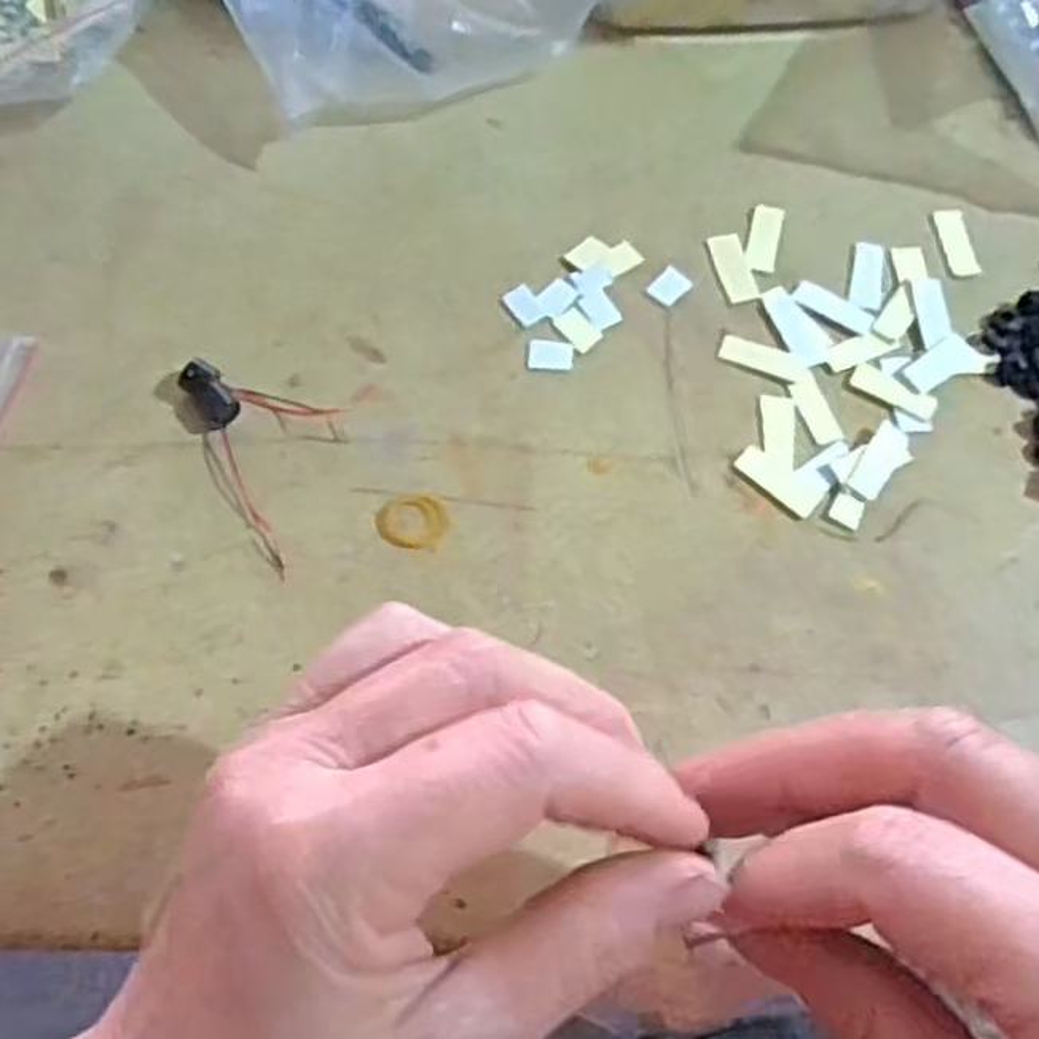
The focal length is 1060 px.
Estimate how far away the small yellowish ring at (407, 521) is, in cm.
33.1
